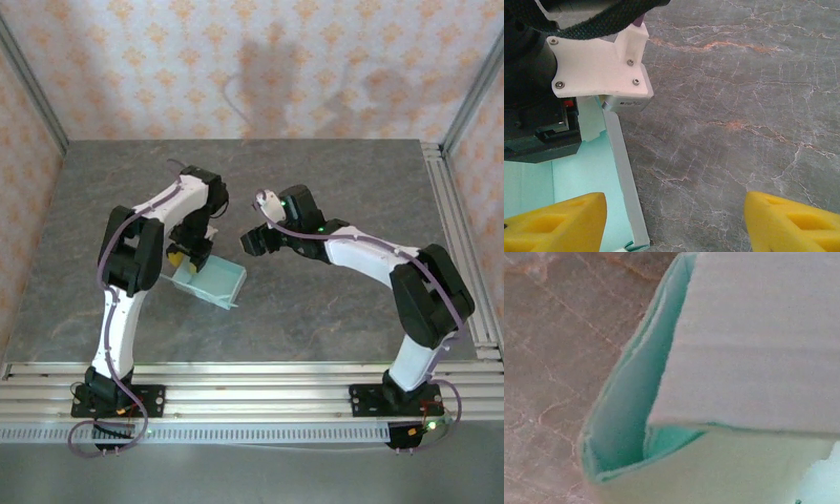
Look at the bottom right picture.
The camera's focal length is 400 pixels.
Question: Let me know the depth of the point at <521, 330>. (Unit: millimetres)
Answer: 96 mm

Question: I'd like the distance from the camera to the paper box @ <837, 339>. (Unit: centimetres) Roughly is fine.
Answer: 5 cm

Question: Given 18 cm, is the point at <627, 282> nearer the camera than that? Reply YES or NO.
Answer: YES

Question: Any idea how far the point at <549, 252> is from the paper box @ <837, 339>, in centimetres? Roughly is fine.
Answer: 6 cm

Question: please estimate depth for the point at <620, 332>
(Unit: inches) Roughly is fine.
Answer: 4 in

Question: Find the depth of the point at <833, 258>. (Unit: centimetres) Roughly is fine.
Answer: 6 cm

